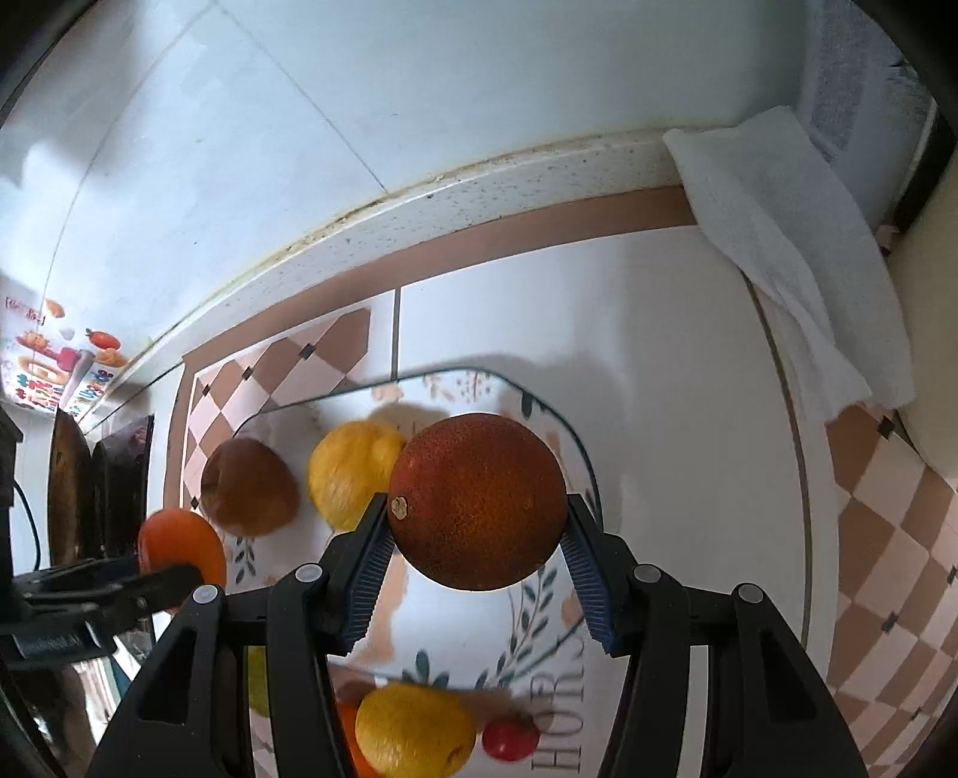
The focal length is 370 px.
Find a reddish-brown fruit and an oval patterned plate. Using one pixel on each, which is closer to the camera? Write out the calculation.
Reddish-brown fruit: at (477, 490), depth ≈ 9.3 cm
Oval patterned plate: at (514, 647), depth ≈ 14.3 cm
Compare the depths: 9.3 < 14.3
Closer: reddish-brown fruit
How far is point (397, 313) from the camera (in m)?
0.244
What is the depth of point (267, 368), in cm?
28.3
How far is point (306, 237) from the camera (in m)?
0.244
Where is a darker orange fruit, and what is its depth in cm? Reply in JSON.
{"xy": [174, 536], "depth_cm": 13.1}
